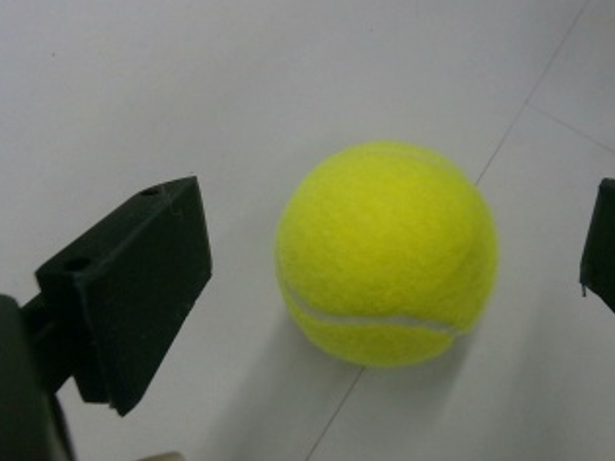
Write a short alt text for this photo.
A bright yellow tennis ball sits on a pale surface between dark gripper jaws.
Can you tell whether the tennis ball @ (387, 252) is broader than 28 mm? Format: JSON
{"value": true}
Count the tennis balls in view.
One
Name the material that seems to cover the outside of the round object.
Fuzzy felt
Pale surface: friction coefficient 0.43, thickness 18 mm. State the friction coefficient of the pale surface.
0.43
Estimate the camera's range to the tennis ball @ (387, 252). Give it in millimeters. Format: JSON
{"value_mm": 99}
